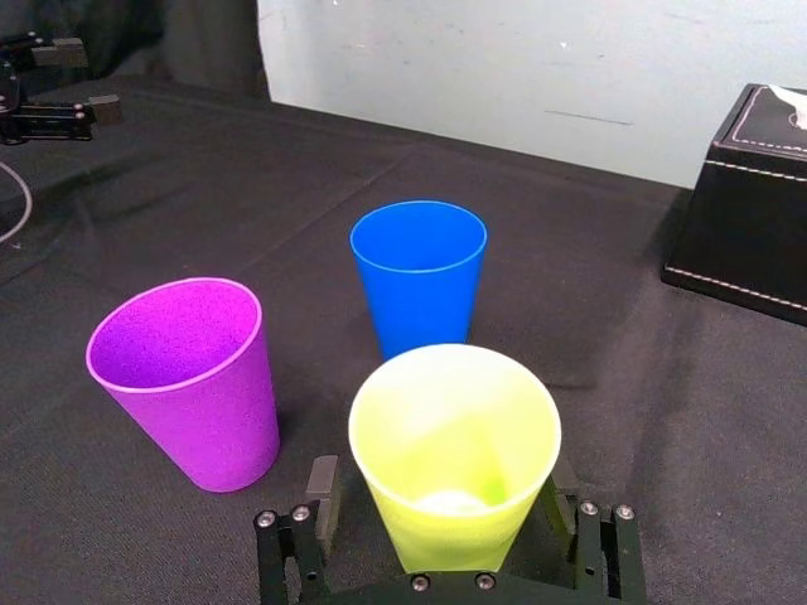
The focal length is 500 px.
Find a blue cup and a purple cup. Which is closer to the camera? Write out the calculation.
Blue cup: pixel (419, 251), depth ≈ 27.6 cm
Purple cup: pixel (180, 356), depth ≈ 22.6 cm
Compare the depths: 22.6 < 27.6
Answer: purple cup
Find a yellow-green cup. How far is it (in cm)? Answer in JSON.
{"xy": [455, 431], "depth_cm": 18.4}
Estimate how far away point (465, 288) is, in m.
0.23
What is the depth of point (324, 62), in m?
0.91
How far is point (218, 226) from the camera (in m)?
0.41
